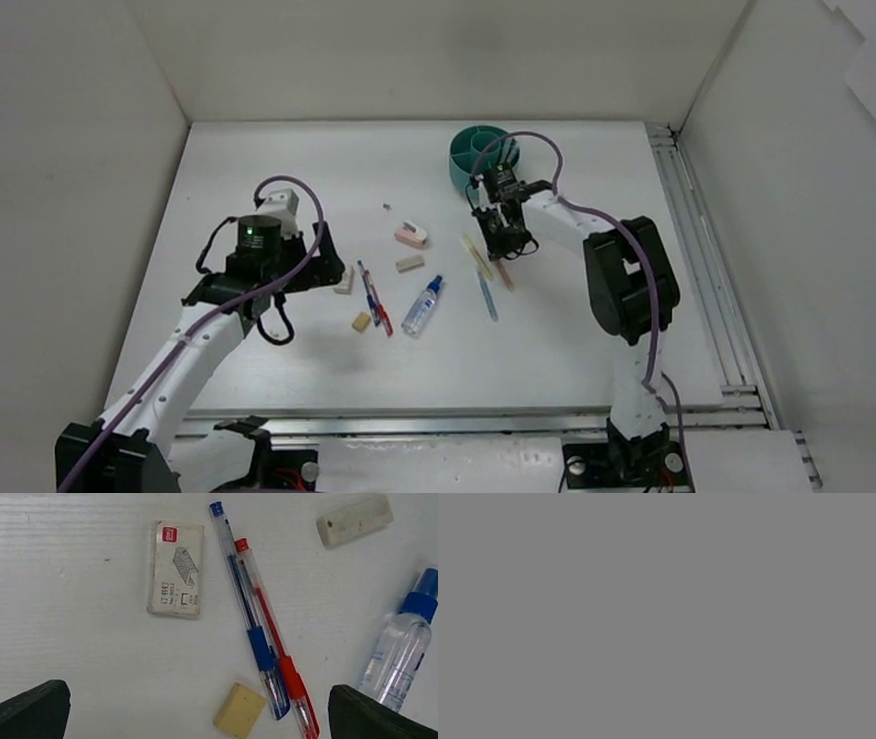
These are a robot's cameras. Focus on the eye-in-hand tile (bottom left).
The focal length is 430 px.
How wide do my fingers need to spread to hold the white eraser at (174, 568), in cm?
3.0 cm
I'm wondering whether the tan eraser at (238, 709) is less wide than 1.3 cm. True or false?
False
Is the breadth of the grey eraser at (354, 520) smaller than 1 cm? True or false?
False
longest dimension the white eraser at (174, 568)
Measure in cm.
5.4 cm
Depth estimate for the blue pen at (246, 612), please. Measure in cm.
28.4 cm
